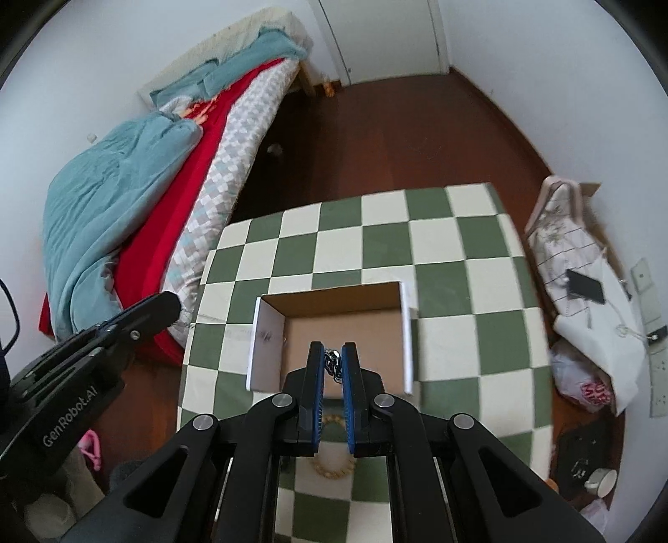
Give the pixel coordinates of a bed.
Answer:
[171,191]

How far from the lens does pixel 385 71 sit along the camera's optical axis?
1518 mm

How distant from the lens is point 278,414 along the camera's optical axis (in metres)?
0.069

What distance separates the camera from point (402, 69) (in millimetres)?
1480

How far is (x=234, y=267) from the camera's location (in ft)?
1.466

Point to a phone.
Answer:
(585, 286)

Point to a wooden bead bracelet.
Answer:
[333,473]

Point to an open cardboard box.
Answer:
(395, 295)

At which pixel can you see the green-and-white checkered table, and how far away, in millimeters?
(368,247), 380 millimeters

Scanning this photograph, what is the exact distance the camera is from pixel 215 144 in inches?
26.90

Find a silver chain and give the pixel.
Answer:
[333,364]

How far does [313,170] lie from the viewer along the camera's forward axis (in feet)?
3.935

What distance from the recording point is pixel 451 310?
0.302 meters

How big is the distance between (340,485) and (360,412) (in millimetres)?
265

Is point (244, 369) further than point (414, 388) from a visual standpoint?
Yes

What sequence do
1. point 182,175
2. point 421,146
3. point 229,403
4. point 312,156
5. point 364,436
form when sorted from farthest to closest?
1. point 312,156
2. point 421,146
3. point 182,175
4. point 229,403
5. point 364,436

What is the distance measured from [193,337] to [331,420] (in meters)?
0.284

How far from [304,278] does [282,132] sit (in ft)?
5.087

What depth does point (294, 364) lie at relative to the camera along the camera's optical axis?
13.03 inches

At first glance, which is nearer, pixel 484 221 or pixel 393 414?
pixel 393 414

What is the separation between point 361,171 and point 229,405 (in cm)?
107.7

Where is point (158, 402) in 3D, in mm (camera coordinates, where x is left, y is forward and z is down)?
(775, 865, 530)

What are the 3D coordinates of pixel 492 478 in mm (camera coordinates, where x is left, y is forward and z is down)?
(-43, 44, 53)
